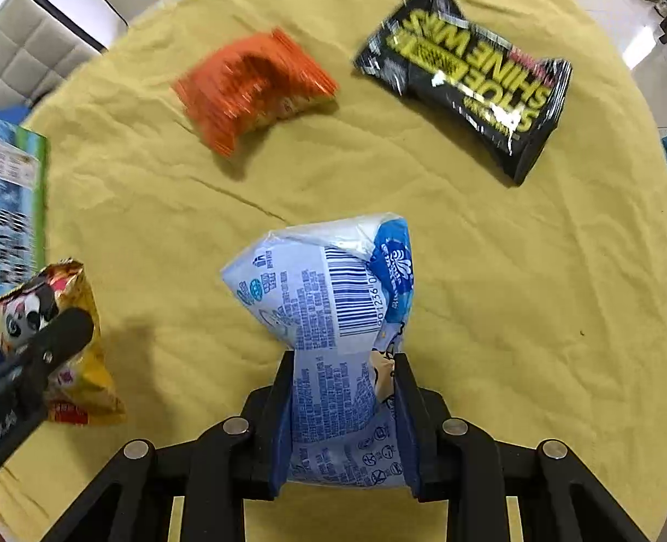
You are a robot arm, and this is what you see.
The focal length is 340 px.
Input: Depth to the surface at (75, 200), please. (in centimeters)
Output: Approximately 20.0 cm
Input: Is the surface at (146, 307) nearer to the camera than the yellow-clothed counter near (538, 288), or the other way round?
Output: The yellow-clothed counter near (538, 288)
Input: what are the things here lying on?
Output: a wrinkled yellow cloth
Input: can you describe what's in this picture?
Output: a black gripper is closing around a blue and white packet on a yellow cloth, with orange, black and gold packets nearby and part of another robot arm at the left.
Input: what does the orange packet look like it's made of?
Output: shiny plastic or foil wrapper
